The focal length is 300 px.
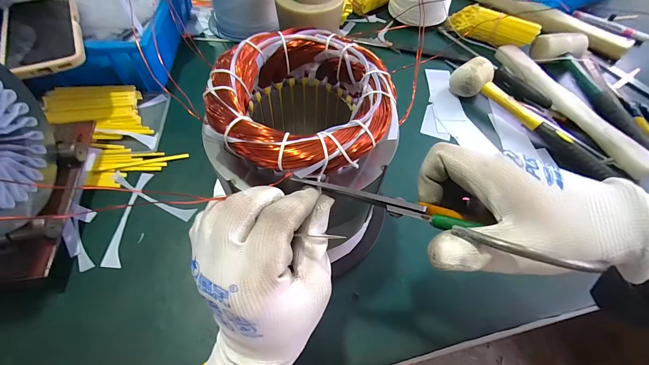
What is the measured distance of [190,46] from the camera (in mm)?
533

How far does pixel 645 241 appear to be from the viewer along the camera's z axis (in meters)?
0.15

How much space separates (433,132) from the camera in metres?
0.45

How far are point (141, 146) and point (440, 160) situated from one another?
384 millimetres

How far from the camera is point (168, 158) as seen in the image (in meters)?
0.39

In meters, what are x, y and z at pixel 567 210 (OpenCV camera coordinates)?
(0.135, 0.016, 0.164)

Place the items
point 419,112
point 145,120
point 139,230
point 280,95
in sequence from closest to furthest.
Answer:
1. point 280,95
2. point 139,230
3. point 145,120
4. point 419,112

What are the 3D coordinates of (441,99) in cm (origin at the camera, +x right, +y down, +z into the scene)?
(19.0, -13.5, 48.2)

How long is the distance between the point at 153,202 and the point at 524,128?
0.53m

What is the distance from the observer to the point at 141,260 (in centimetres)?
32.5

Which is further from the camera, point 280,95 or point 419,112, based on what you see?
point 419,112

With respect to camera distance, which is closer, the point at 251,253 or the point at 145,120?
the point at 251,253

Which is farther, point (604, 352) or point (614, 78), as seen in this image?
point (604, 352)

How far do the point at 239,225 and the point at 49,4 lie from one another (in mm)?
528

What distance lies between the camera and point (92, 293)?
304 mm

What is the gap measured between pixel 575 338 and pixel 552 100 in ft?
2.67

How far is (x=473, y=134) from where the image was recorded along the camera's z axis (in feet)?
1.46

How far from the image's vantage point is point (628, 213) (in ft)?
0.52

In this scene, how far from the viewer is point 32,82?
419 millimetres

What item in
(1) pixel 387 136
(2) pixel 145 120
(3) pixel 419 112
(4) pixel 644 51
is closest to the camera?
(1) pixel 387 136

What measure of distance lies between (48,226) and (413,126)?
0.45m

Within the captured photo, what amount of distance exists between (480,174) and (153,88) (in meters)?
0.47

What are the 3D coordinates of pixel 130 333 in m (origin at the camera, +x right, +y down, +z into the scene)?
(-0.189, 0.147, 0.288)
